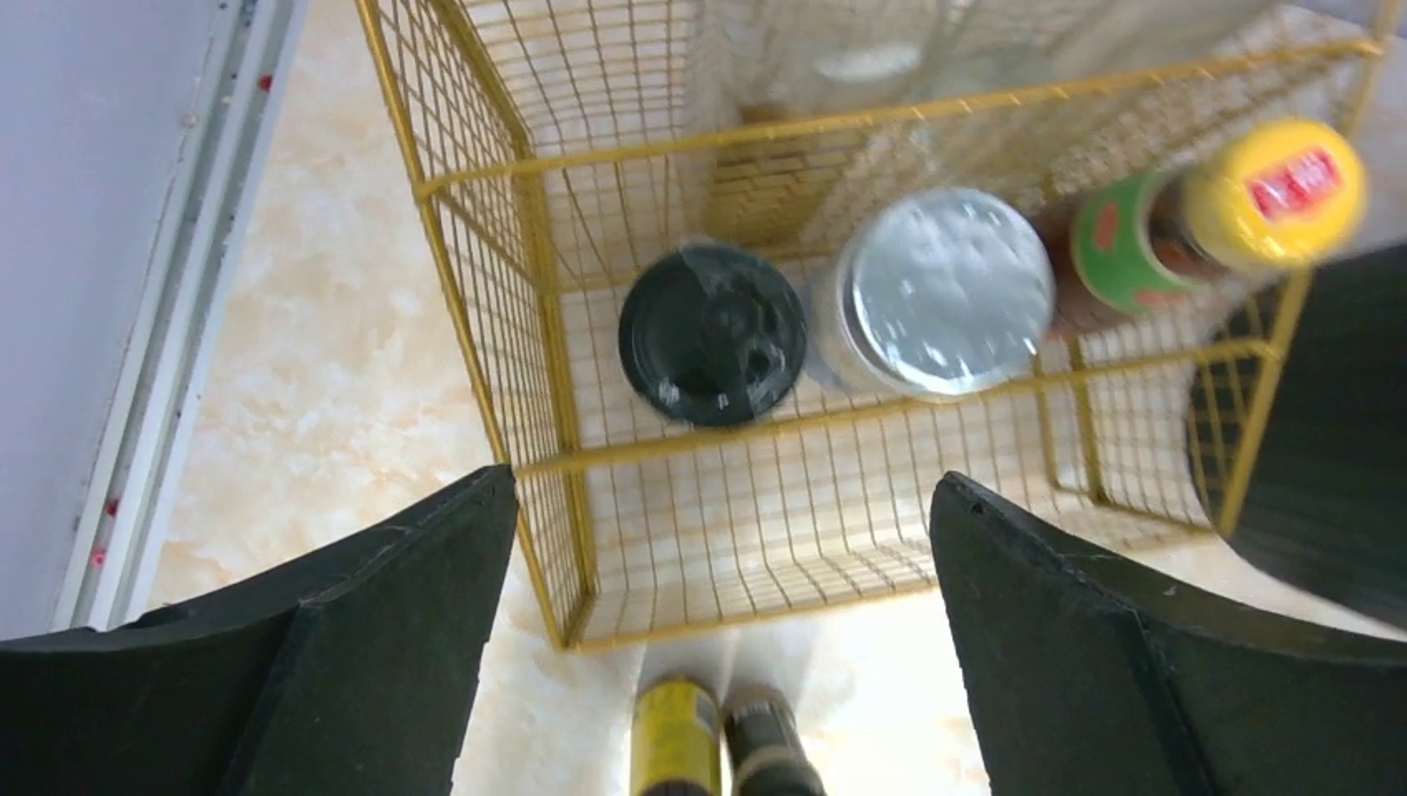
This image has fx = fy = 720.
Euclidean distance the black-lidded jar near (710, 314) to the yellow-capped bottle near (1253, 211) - 14.1 centimeters
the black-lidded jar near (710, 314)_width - 6.0 centimeters
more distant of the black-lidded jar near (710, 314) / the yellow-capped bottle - the black-lidded jar
